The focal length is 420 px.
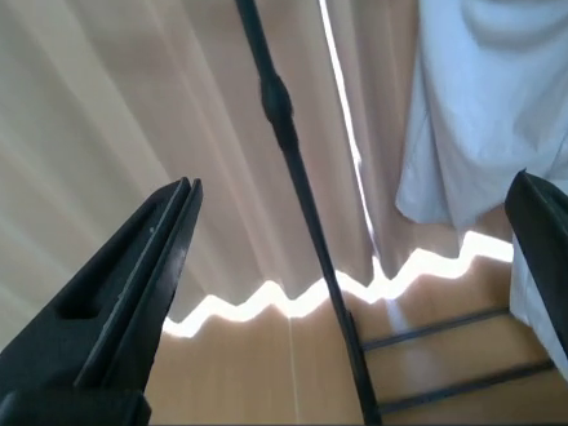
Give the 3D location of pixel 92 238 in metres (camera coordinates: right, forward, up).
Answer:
(-0.453, 1.053, -0.059)

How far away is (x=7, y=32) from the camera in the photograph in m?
0.711

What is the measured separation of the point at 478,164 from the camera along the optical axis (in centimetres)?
63.3

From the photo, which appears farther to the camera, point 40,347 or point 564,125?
point 564,125

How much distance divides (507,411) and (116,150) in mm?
1016

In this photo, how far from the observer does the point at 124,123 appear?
83.1 centimetres

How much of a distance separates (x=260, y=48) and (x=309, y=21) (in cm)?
30.4

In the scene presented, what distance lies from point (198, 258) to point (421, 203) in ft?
2.008

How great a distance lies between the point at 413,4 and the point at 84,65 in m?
0.568

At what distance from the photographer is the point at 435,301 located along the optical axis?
1137mm

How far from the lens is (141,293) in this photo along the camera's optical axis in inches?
4.68

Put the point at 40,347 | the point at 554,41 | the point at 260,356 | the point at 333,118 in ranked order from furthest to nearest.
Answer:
1. the point at 260,356
2. the point at 333,118
3. the point at 554,41
4. the point at 40,347

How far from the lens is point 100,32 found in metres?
0.708

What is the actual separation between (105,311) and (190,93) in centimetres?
74.3

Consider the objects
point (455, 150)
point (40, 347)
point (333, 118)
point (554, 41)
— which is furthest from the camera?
point (333, 118)

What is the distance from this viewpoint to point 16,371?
3.75 inches

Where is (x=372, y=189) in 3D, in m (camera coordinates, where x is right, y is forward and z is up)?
(0.204, 0.972, 0.056)

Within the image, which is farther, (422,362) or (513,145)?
(422,362)

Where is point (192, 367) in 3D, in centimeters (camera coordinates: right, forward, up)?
(-25.8, 124.7, -44.0)

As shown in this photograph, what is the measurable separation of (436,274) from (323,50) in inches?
29.20

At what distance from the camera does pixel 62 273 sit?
1.144m

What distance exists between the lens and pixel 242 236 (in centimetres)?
111.8
